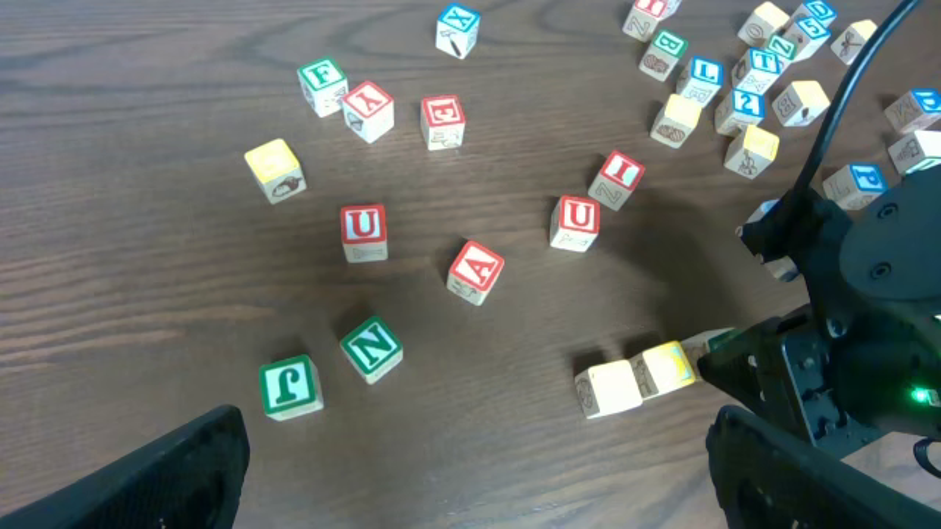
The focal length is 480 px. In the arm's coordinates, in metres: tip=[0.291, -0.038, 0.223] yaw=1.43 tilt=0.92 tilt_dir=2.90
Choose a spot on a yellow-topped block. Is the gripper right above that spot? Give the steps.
Yellow-topped block: at (269, 159)
Where the gripper would land: (423, 478)
Offset right in the picture ≈ -0.123 m
Offset up in the picture ≈ 0.208 m
Picture right, in the arm's axes = (cos(yaw), sin(yaw)) = (cos(1.43), sin(1.43)) = (0.140, 0.990)
Picture up, in the arm's axes = (-sin(yaw), cos(yaw)) = (-0.990, 0.140)
Move = offset right × picture right + offset up × picture up = -0.123 × (0.140, 0.990) + 0.208 × (-0.990, 0.140) = (-0.223, -0.093) m
Goal = tip + move = (0.291, -0.038) + (-0.223, -0.093) = (0.068, -0.131) m
Length of the move = √((-0.223)² + (-0.093)²) = 0.242 m
Lined up (within 0.02 m)? 0.242 ≥ 0.02, so no
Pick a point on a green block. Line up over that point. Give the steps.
Green block: at (371, 344)
Where the gripper would land: (423, 478)
Offset right in the picture ≈ -0.038 m
Offset up in the picture ≈ 0.075 m
Picture right, in the arm's axes = (cos(yaw), sin(yaw)) = (cos(1.43), sin(1.43)) = (0.140, 0.990)
Picture up, in the arm's axes = (-sin(yaw), cos(yaw)) = (-0.990, 0.140)
Move = offset right × picture right + offset up × picture up = -0.038 × (0.140, 0.990) + 0.075 × (-0.990, 0.140) = (-0.080, -0.027) m
Goal = tip + move = (0.291, -0.038) + (-0.080, -0.027) = (0.211, -0.065) m
Length of the move = √((-0.080)² + (-0.027)²) = 0.084 m
Lined up already (within 0.02 m)? 0.084 ≥ 0.02, so no
